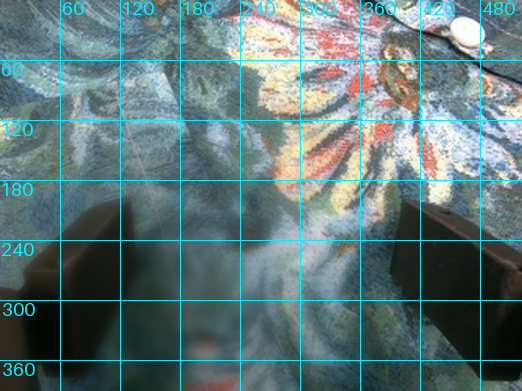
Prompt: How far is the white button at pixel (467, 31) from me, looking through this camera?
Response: About 13.5 cm.

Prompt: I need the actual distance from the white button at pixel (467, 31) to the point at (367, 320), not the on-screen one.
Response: About 11.0 cm.

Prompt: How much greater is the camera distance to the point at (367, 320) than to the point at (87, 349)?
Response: About 3.6 cm.

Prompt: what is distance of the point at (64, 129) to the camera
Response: About 11.6 cm.

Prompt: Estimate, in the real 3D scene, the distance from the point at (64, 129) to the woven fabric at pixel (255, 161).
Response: About 6.6 cm.

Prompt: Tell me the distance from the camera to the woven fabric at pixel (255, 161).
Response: About 11.6 cm.

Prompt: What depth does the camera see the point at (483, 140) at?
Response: About 12.3 cm.

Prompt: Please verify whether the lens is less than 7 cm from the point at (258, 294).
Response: No.

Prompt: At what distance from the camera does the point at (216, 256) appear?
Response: About 10.5 cm.

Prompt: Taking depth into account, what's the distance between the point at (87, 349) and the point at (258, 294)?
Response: About 4.9 cm.

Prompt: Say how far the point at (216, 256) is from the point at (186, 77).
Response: About 6.5 cm.

